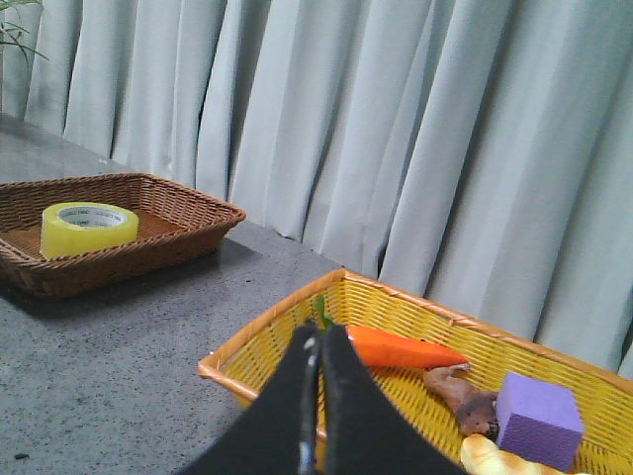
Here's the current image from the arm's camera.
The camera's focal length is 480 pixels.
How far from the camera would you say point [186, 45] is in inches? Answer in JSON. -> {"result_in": 35}
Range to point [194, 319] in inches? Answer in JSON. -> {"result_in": 22}
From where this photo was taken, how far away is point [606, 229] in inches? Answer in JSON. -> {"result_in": 24}
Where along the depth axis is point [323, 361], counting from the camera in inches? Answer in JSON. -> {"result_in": 4}
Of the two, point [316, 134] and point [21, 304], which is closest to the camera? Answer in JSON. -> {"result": "point [21, 304]"}
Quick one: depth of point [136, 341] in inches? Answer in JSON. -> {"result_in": 19}
